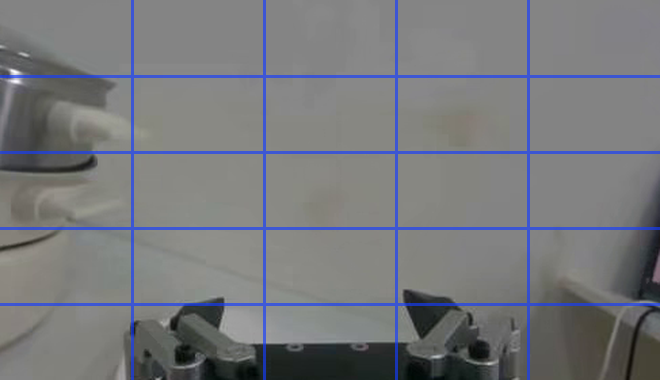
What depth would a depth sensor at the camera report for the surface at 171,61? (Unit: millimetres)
644 millimetres
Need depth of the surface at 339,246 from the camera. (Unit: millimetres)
690 millimetres
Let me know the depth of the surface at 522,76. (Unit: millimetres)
694 millimetres
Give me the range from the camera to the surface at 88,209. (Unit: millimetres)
306 millimetres
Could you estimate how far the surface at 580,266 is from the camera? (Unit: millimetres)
735 millimetres
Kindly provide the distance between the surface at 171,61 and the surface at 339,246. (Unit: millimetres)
373 millimetres
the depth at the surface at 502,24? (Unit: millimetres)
682 millimetres
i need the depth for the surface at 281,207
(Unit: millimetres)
673 millimetres
